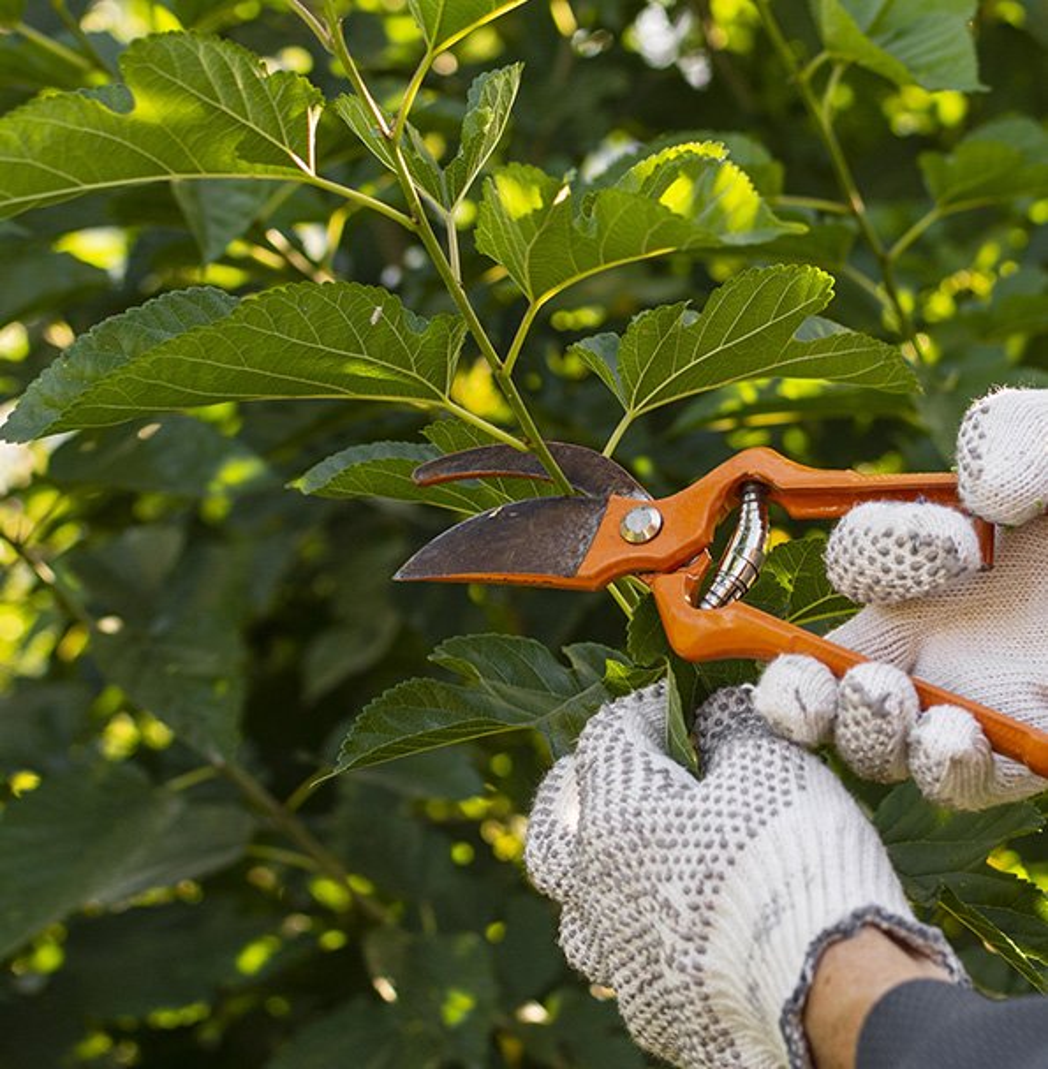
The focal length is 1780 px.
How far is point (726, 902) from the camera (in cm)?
45.0
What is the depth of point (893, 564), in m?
0.462
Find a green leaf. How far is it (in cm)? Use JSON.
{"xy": [738, 344], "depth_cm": 50.2}
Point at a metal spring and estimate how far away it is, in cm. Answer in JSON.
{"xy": [742, 550], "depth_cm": 49.2}
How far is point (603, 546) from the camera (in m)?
0.500
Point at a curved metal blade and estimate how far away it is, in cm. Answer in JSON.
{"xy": [529, 467], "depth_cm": 51.9}
